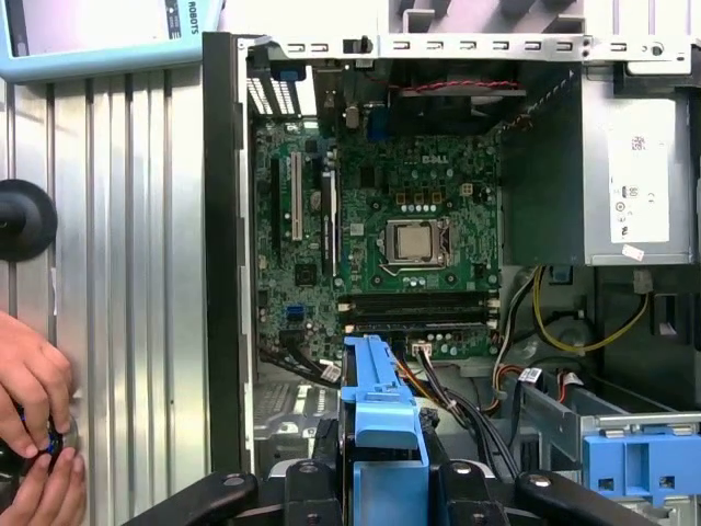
The point at (320,335) and the blue latch bracket seen at (636,455): distance in m? Roughly is fine. Reply in plain English.
Measured in 3D, the distance from the point at (320,335) to the blue latch bracket seen at (636,455) is 0.27 m.
Depth of the blue latch bracket seen at (636,455) from the viewer in m? Roughly is fine. Reply in plain English.
The depth of the blue latch bracket seen at (636,455) is 0.30 m.
need distance the point at (171,399) to the point at (321,450)
[m] Roughly is fine. Reply in plain English.
A straight line from the point at (171,399) to the point at (321,450) would be 0.38 m long.
Find the depth of the point at (106,229). [m] Roughly is fine. Reply in plain English.
The point at (106,229) appears at a camera distance of 0.45 m.
How much further away from here is the point at (320,335) than the blue rail seen at (379,410) in m? Roughly is fine. Reply in plain English.
Measured from the camera, the point at (320,335) sits behind the blue rail seen at (379,410) by 0.30 m.
